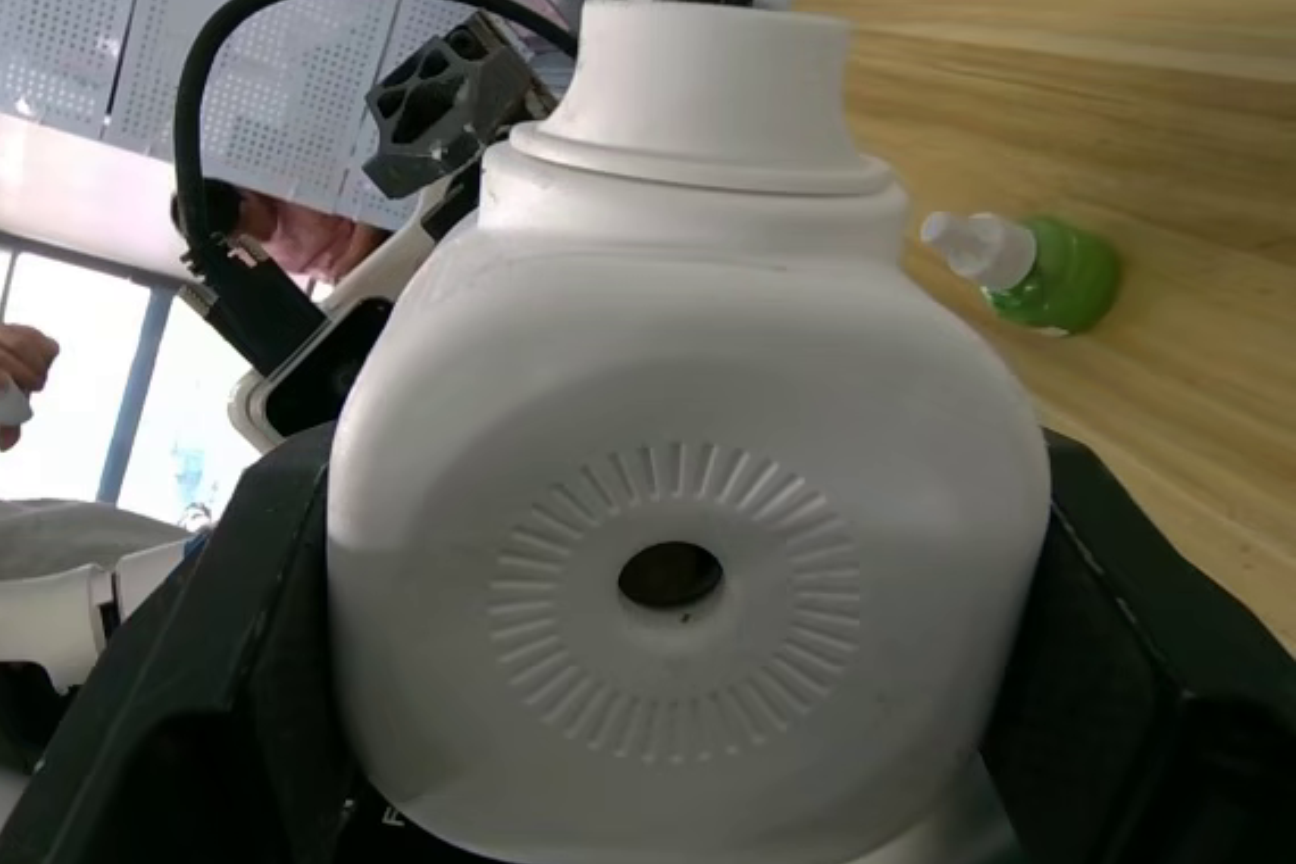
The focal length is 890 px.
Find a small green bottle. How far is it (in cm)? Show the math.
Pixel: (1047, 271)
Opposite edges: (1002, 315), (1033, 216)
Apparent span = √((1033 − 1002)² + (315 − 216)²) = 104 px
True span ≈ 4.0 cm
Distance from the camera = focal length × true span ÷ apparent span = 890 × 4.0 ÷ 104 = 34.2 cm
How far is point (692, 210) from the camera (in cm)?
6.6
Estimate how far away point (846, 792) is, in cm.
7.6
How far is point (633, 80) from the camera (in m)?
0.068
